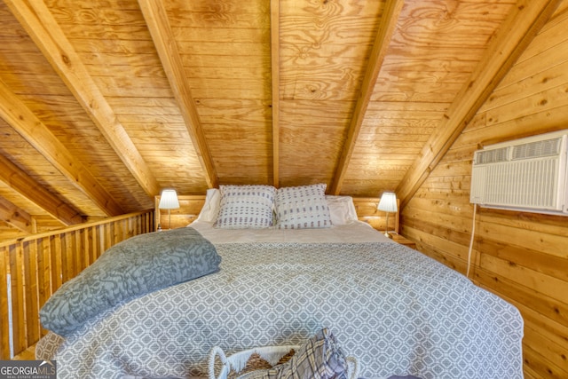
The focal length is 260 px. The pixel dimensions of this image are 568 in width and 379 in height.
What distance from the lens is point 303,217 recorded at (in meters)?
2.24

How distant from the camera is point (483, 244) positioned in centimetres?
195

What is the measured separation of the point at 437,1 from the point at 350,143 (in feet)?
3.65

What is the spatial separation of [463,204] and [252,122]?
195cm

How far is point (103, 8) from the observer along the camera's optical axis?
1.54 metres

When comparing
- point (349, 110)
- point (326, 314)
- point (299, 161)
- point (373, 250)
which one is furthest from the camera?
point (299, 161)

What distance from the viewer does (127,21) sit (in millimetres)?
1604

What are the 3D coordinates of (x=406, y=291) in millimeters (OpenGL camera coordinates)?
(491, -411, -1029)

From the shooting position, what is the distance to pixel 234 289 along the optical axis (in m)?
1.03

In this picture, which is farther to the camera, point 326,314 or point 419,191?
point 419,191

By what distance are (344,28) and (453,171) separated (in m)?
1.56

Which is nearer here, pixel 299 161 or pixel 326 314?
pixel 326 314

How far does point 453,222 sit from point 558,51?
1371 millimetres

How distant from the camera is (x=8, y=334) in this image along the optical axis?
1.58m

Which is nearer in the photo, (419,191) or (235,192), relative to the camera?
(235,192)

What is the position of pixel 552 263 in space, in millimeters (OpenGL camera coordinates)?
(1515, -416, -1444)

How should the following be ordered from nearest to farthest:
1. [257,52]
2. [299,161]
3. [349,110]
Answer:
[257,52] < [349,110] < [299,161]

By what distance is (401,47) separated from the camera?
1779 millimetres

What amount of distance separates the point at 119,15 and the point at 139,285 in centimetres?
162

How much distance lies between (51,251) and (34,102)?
1151 millimetres

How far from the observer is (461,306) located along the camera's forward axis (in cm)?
100

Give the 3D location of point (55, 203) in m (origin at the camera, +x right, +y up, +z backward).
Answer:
(-2.56, -0.16, -2.86)

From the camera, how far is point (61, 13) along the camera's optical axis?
1.56 metres
